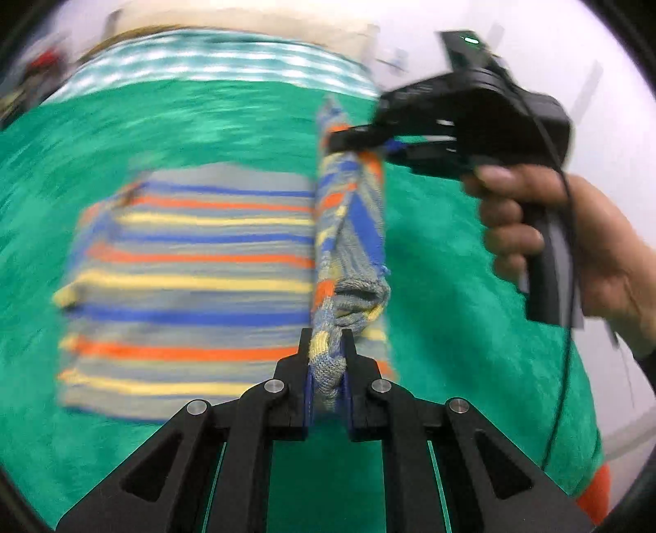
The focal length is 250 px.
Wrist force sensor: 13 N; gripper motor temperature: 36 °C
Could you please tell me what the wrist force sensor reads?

It reads 13 N.

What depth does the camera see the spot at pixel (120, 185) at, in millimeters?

219

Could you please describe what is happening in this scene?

A striped knitted item lies on a bright green cloth, with part of it bunched up between the dark jaws of a gripper at the bottom of the view. On the right, a hand holds a black device with a cable, which also reaches toward the fabric.

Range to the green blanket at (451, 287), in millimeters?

277

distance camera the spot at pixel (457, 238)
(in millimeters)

348

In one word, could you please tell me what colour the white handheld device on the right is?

Black.

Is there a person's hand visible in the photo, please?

Yes, a hand is visible on the right side.

